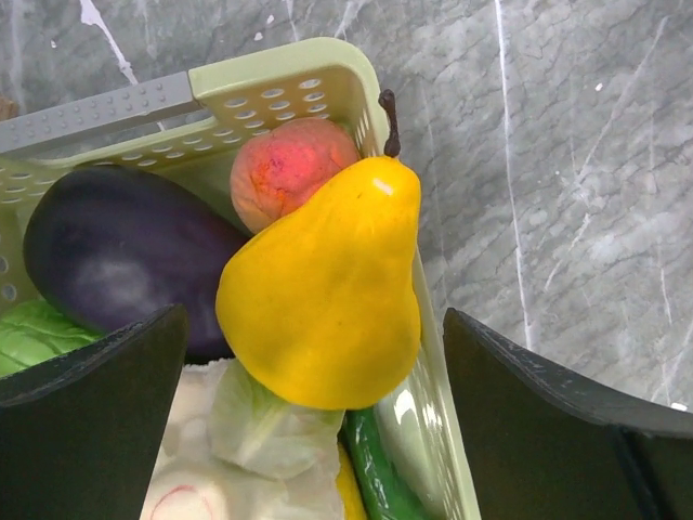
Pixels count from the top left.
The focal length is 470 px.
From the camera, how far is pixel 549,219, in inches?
Estimated at 9.9in.

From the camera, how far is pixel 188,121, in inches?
Estimated at 8.2in.

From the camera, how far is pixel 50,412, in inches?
Estimated at 3.0in.

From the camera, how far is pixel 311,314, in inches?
Estimated at 5.5in.

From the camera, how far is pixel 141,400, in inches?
Estimated at 4.4in.

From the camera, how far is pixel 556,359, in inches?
Estimated at 10.2in.

